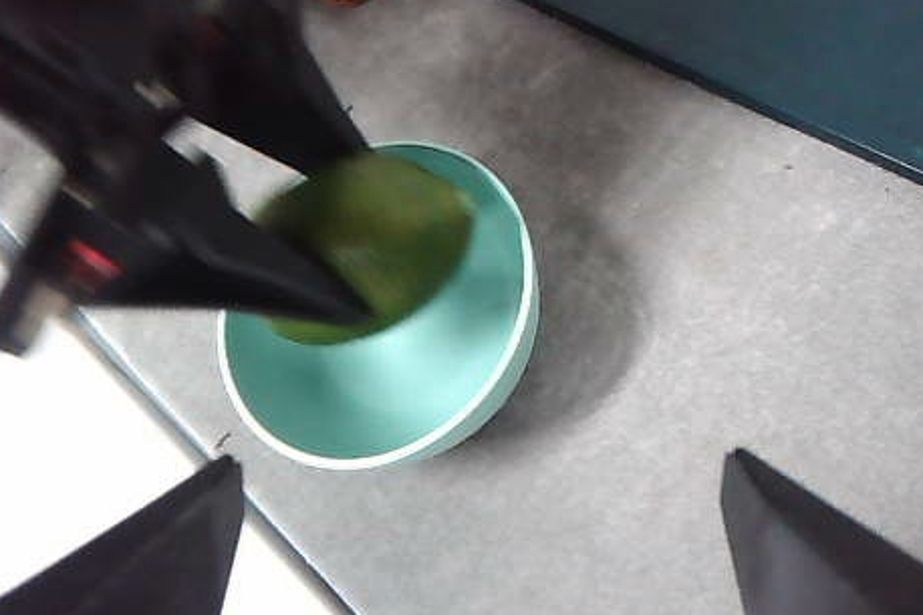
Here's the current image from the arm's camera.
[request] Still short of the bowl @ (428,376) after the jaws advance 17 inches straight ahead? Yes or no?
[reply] No.
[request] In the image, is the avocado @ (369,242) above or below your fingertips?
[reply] Above.
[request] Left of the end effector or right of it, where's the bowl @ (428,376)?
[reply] left
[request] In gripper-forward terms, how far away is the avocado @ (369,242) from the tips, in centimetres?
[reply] 15
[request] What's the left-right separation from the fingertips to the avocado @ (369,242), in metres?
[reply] left: 0.03
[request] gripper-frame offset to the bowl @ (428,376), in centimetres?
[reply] left: 2, then down: 9, then forward: 21
